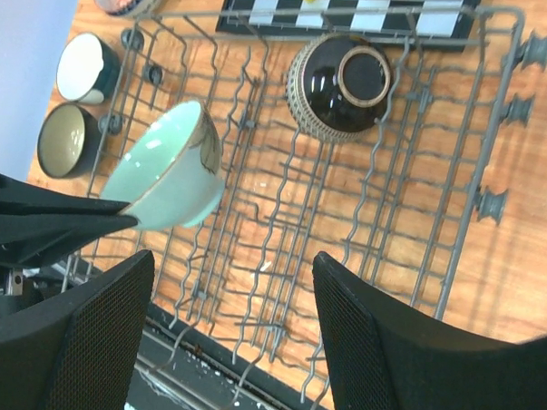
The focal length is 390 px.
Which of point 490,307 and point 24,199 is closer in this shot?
point 24,199

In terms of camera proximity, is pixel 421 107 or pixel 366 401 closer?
pixel 366 401

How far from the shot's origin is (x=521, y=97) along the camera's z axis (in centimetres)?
38.2

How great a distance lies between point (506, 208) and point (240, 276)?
29.7 cm

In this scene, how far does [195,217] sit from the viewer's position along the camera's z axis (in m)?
0.289

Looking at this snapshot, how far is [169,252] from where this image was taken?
1.813ft

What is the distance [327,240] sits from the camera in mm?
441

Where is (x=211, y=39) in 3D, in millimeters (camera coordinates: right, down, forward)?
(-88, -235, 549)

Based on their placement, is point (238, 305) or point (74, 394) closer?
point (74, 394)

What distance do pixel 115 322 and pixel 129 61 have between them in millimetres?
631

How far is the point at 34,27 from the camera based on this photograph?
72.6 cm

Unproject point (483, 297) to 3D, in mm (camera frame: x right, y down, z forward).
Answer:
(195, 87, 376)

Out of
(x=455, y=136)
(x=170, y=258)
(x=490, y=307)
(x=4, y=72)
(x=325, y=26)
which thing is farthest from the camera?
(x=4, y=72)

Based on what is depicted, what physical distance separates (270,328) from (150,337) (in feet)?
0.653

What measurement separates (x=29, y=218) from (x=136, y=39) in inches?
14.77

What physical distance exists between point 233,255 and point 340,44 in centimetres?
27.8

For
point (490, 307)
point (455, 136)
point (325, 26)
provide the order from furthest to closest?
point (325, 26) > point (455, 136) > point (490, 307)

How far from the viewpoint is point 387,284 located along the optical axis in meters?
0.413

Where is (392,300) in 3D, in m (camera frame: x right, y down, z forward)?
(0.029, 0.024, 0.098)

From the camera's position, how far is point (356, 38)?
0.374 meters

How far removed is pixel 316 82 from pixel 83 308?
32.6 cm

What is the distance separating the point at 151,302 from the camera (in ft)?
1.831

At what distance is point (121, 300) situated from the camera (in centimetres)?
10.9
